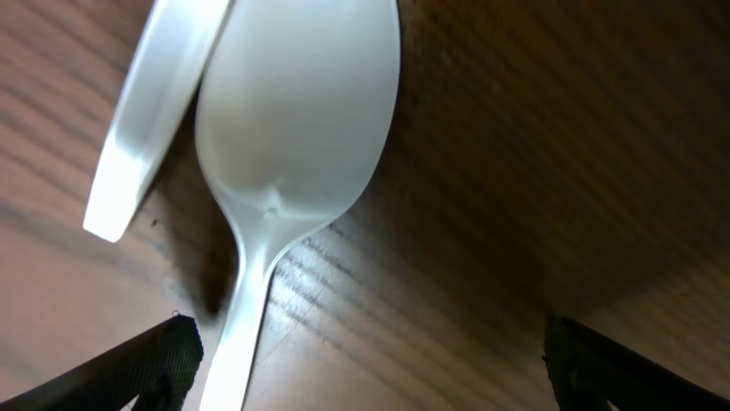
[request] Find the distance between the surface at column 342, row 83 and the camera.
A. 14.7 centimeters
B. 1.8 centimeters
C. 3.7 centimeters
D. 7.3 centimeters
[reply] D. 7.3 centimeters
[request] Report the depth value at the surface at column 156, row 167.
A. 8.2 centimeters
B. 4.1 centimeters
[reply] A. 8.2 centimeters
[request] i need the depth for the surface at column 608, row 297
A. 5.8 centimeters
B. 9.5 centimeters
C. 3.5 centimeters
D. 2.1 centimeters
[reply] B. 9.5 centimeters
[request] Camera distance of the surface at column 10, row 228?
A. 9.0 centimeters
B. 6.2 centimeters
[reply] A. 9.0 centimeters
